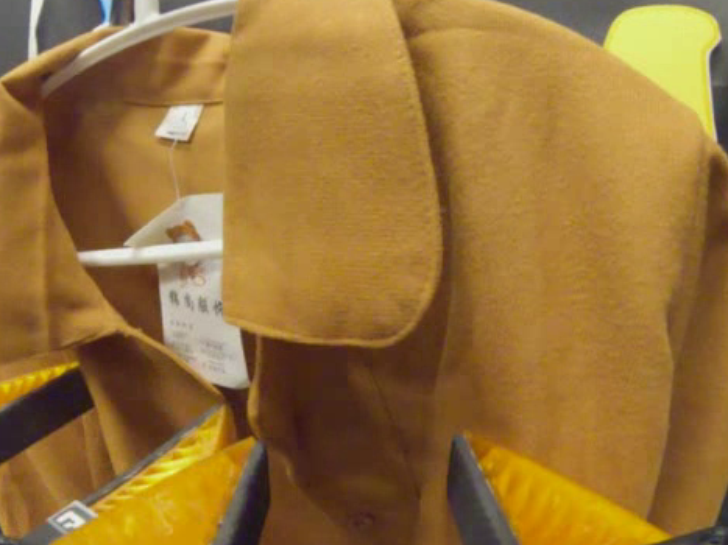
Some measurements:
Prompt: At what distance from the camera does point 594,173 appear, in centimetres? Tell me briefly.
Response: The estimated depth of point 594,173 from the camera is 10.9 centimetres.

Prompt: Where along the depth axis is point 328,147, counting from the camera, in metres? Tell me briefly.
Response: Relative to the camera, point 328,147 sits at a depth of 0.119 metres.

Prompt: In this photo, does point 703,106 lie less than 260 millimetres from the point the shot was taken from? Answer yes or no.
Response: No.

